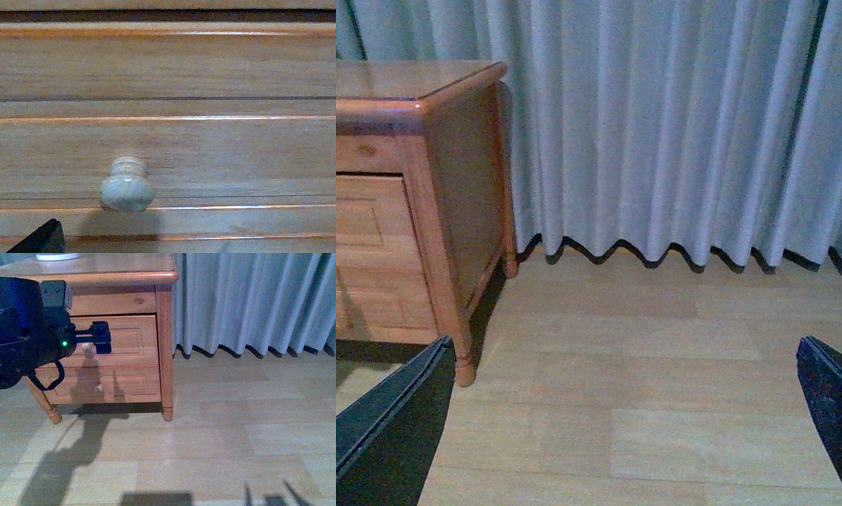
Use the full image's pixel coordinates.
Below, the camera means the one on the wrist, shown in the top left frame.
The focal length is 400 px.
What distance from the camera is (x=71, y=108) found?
13.9 cm

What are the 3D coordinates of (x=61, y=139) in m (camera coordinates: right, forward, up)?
(-0.040, 0.150, -0.005)

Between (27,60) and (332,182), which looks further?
(332,182)

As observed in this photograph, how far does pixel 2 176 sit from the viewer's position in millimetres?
167

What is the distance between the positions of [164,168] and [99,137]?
0.100ft

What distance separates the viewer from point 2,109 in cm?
14.0

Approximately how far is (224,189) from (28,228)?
101 millimetres

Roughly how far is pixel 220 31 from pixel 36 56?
5.6 cm

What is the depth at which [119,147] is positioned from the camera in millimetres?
153

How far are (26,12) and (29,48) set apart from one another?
0.010 meters

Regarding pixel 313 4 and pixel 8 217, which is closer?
pixel 313 4

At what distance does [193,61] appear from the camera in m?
0.125

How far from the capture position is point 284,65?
12.5 cm

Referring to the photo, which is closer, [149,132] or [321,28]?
[321,28]

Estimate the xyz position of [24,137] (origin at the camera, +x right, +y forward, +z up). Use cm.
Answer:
(-5.3, 15.0, -0.4)

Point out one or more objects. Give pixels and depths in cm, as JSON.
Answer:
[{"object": "knob", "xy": [128, 186], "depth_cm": 15.1}, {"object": "drawer", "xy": [296, 148], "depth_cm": 15.4}]

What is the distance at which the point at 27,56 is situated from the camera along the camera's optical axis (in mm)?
124

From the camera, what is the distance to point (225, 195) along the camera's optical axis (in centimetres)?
17.9
